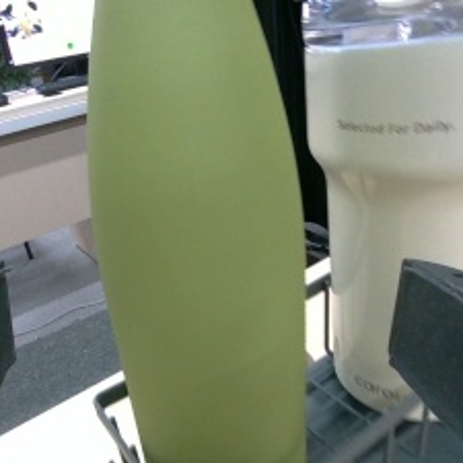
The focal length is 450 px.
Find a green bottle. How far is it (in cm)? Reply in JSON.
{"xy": [194, 186], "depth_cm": 11.3}
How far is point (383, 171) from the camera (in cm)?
17.5
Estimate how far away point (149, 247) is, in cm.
12.2
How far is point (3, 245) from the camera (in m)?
1.468
